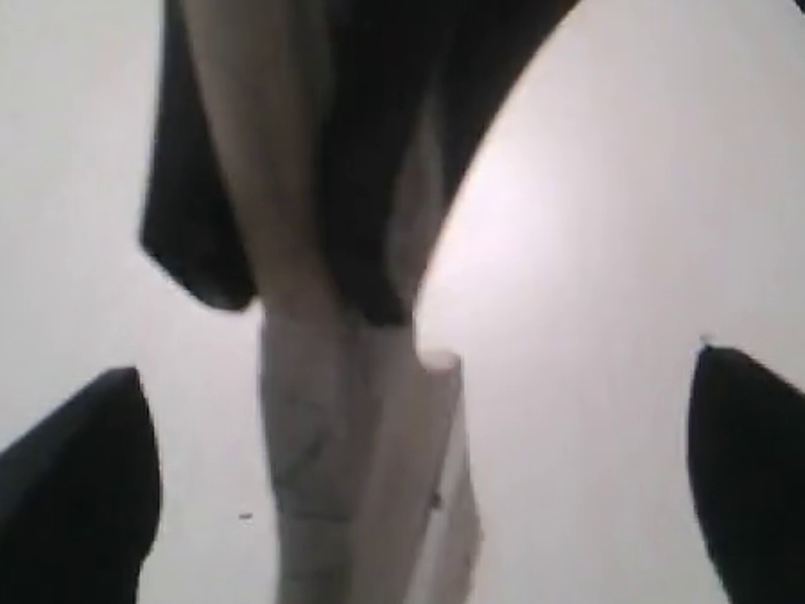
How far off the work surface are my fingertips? around 188 millimetres
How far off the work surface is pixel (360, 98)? around 238 millimetres
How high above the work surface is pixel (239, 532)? around 0 millimetres
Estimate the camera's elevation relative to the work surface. around 291 millimetres
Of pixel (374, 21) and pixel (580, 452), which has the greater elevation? pixel (374, 21)
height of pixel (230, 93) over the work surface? around 241 millimetres
